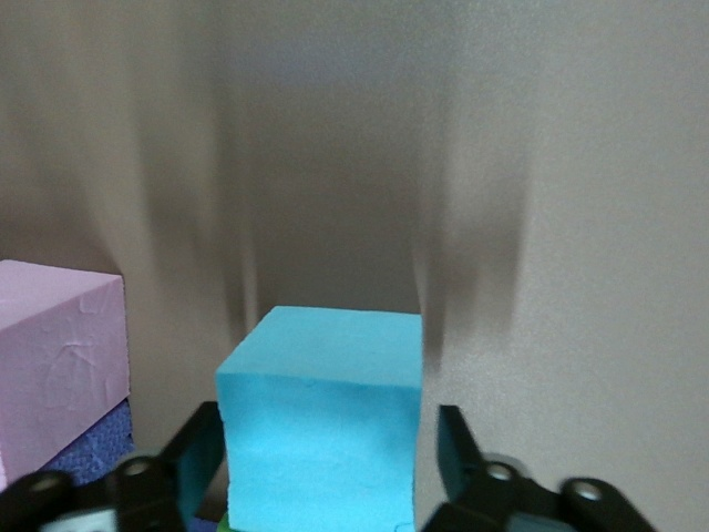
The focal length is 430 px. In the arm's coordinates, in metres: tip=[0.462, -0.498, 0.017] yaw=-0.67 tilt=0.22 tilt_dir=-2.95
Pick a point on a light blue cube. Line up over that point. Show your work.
Light blue cube: pixel (321, 416)
Where the gripper would land: (331, 433)
Error right in the picture ≈ 0.006 m, ignoring height (the point only appears left of the landing spot because of the viewpoint)
Error up in the picture ≈ 0.031 m
Picture right, in the arm's axes = (cos(yaw), sin(yaw)) = (cos(-0.67), sin(-0.67)) = (0.784, -0.621)
Picture up, in the arm's axes = (-sin(yaw), cos(yaw)) = (0.621, 0.784)
Move = error right × picture right + error up × picture up = 0.006 × (0.784, -0.621) + 0.031 × (0.621, 0.784) = (0.024, 0.021) m
New position = tip + move = (0.462, -0.498) + (0.024, 0.021) = (0.486, -0.477) m
Distance to move = √(0.024² + 0.021²) = 0.032 m
Lined up before the move (within 0.02 m)? 0.032 ≥ 0.02, so no
